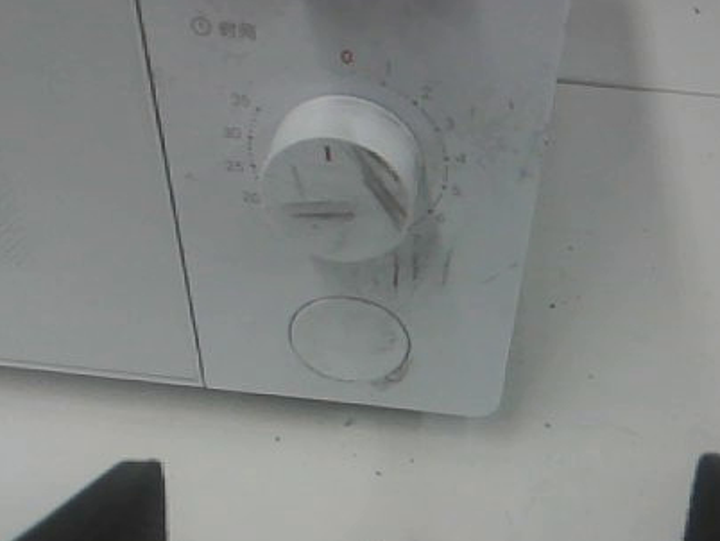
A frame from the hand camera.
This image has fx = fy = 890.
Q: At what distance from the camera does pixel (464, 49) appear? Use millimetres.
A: 196
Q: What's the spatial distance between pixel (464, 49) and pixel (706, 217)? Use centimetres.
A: 23.3
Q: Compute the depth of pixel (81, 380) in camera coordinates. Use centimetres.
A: 31.2
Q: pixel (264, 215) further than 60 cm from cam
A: no
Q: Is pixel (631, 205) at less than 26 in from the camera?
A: yes
